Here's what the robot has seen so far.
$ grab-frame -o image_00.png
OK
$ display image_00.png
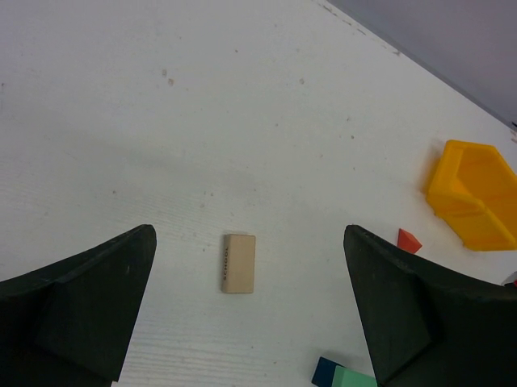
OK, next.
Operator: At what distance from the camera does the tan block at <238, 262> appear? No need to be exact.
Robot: It's 321mm away.
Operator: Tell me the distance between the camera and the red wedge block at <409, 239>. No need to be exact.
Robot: The red wedge block at <409, 239> sits about 465mm away.
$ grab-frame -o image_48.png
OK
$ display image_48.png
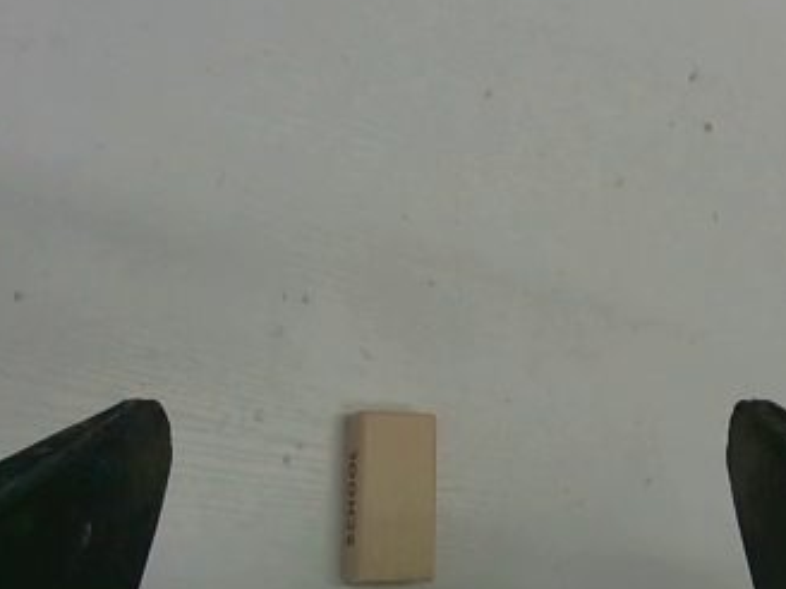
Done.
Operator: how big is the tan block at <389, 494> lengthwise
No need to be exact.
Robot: I'd put the tan block at <389, 494> at 60mm.
